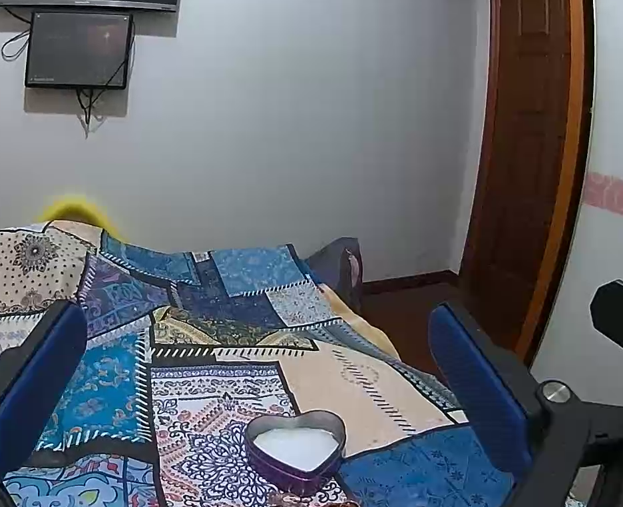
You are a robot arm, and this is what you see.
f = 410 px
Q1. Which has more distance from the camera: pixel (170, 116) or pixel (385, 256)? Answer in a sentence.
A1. Ranking pixel (385, 256) and pixel (170, 116) by depth, the farther comes out as pixel (385, 256).

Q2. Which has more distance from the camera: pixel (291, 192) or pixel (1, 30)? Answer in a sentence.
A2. Ranking pixel (1, 30) and pixel (291, 192) by depth, the farther comes out as pixel (291, 192).

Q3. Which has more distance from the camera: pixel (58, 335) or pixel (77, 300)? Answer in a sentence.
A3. Ranking pixel (77, 300) and pixel (58, 335) by depth, the farther comes out as pixel (77, 300).

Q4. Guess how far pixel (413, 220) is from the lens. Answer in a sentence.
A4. The image puts pixel (413, 220) at a depth of 2.23 m.

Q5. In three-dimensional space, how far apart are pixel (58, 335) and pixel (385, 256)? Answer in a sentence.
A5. The distance separating pixel (58, 335) and pixel (385, 256) is roughly 2.17 m.

